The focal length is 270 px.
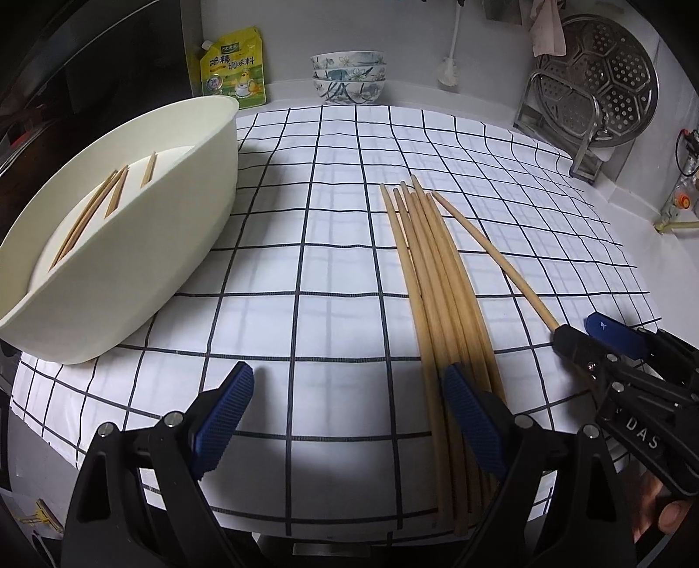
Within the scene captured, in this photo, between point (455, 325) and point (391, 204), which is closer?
point (455, 325)

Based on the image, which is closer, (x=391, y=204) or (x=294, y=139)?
(x=391, y=204)

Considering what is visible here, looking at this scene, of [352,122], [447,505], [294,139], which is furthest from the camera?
[352,122]

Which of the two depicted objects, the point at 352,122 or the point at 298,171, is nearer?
the point at 298,171

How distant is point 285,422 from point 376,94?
43.7 centimetres

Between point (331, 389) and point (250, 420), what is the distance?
0.135ft

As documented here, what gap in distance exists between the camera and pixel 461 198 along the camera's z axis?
8.64 inches

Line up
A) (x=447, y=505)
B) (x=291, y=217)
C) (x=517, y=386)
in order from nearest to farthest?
(x=447, y=505), (x=517, y=386), (x=291, y=217)

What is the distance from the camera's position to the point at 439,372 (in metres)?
0.126

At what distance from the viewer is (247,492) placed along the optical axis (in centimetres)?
8.6

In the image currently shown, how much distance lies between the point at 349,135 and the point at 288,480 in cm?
33.5

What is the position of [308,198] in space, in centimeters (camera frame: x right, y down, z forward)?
(-3.3, -7.6, 20.4)

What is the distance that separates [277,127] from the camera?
294 mm

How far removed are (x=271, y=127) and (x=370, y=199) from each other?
20.5 centimetres

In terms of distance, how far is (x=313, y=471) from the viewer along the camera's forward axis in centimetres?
9.6

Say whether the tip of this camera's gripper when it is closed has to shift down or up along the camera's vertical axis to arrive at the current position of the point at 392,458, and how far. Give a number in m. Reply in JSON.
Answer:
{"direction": "down", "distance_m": 0.039}

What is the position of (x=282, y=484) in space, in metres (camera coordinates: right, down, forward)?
(-0.029, 0.082, 0.091)

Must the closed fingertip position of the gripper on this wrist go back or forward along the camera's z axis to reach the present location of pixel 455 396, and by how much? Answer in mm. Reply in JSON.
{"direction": "back", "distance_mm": 31}

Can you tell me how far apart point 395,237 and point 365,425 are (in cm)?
12.3

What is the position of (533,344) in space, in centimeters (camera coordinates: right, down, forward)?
(11.5, 3.2, 13.7)

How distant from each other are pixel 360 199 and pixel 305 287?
9.6 centimetres

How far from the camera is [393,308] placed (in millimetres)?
148

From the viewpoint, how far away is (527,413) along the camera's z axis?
0.111m

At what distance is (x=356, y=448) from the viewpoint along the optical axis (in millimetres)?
104

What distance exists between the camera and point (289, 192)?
209 millimetres

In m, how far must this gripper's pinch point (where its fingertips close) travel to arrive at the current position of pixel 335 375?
0.010

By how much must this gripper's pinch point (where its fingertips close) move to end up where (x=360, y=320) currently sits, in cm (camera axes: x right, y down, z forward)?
(0.6, -2.0, 1.2)
